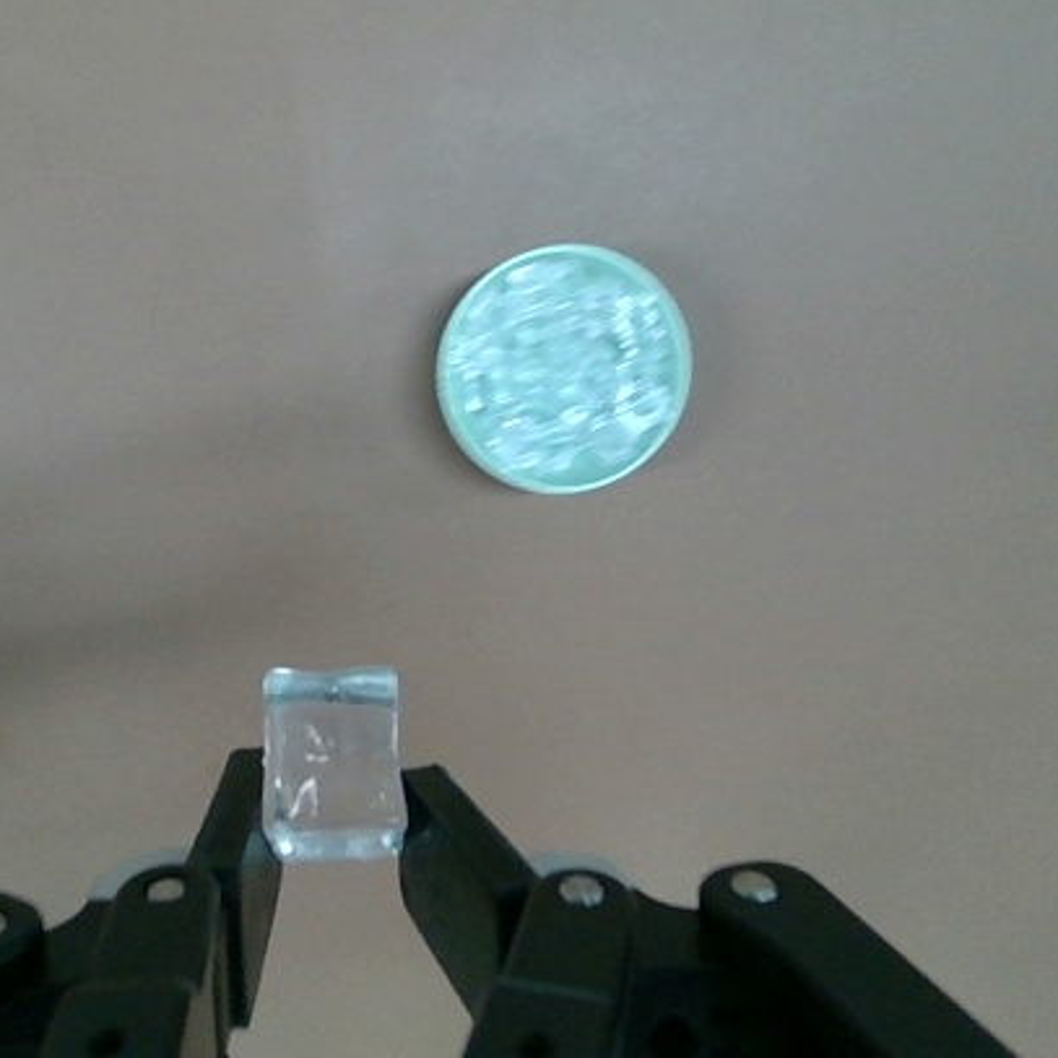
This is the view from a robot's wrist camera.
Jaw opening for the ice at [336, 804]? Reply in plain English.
Maybe 19 mm.
